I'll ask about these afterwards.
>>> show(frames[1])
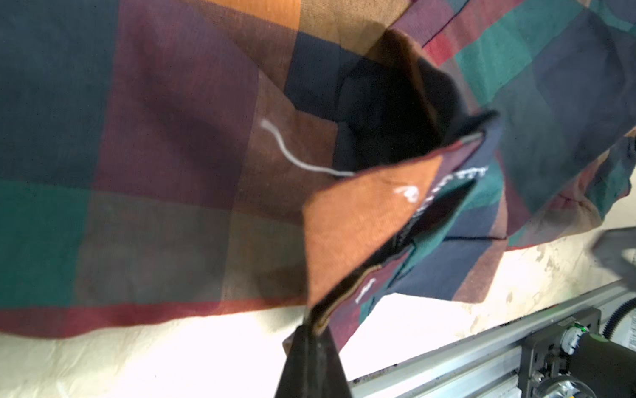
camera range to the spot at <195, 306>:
4.6 in
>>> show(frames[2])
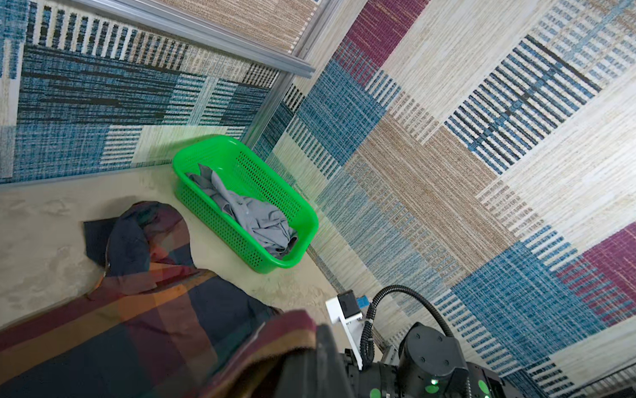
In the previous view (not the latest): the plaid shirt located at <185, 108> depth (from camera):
4.0 in
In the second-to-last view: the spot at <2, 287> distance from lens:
3.3 in
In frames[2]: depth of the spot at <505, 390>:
16.4 in
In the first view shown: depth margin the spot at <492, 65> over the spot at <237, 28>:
2.4 in
